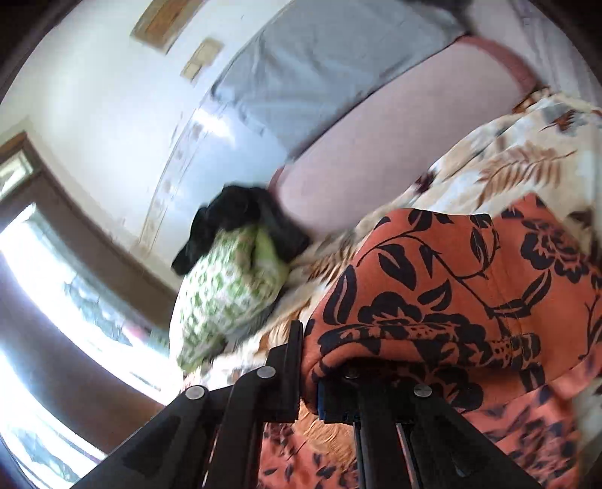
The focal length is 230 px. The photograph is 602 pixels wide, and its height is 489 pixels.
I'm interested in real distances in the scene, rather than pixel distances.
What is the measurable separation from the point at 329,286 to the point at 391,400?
0.367 meters

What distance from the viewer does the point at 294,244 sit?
20.22 inches

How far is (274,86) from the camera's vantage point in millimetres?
453

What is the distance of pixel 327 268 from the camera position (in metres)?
0.478

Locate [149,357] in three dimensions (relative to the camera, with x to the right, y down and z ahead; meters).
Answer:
(-0.771, 0.455, 0.898)

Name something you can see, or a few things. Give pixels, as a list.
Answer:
- bright window (56, 301)

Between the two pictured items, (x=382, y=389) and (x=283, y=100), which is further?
(x=283, y=100)

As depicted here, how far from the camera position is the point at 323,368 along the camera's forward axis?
0.078 m

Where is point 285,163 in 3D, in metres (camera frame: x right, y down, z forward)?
(-0.060, -0.319, 0.672)

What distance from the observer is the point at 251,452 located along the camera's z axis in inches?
1.71

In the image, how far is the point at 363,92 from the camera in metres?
0.408

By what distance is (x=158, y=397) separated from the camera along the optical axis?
0.815m

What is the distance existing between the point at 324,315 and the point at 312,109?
53.5cm

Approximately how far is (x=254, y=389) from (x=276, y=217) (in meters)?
0.488

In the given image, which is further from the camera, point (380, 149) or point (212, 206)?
point (212, 206)

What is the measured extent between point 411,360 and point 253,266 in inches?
18.57

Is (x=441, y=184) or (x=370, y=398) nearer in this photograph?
(x=370, y=398)

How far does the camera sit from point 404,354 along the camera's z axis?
77mm
